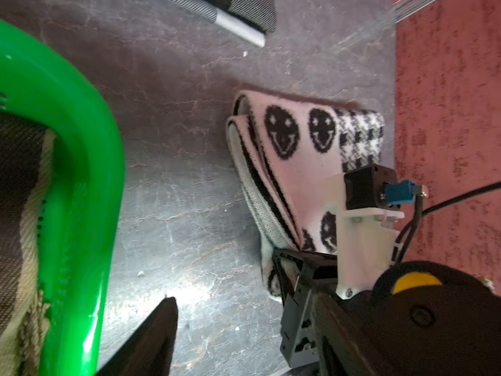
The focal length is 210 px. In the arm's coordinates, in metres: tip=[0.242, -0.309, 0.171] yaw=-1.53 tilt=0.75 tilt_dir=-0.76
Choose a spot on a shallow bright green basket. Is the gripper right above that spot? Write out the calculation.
Shallow bright green basket: at (6, 73)
Where the gripper would land: (162, 239)
Offset right in the image ≈ -0.097 m
Offset up in the image ≈ 0.106 m
Image right, in the arm's axes = (cos(yaw), sin(yaw)) = (cos(-1.53), sin(-1.53)) = (0.041, -0.999)
Image up, in the arm's axes = (-sin(yaw), cos(yaw)) = (0.999, 0.041)
Move = offset right × image right + offset up × image up = -0.097 × (0.041, -0.999) + 0.106 × (0.999, 0.041) = (0.102, 0.101) m
Target = tip + move = (0.242, -0.309) + (0.102, 0.101) = (0.344, -0.208) m
Distance to move = √(0.102² + 0.101²) = 0.144 m
Lined up (within 0.02 m)? 0.144 ≥ 0.02, so no
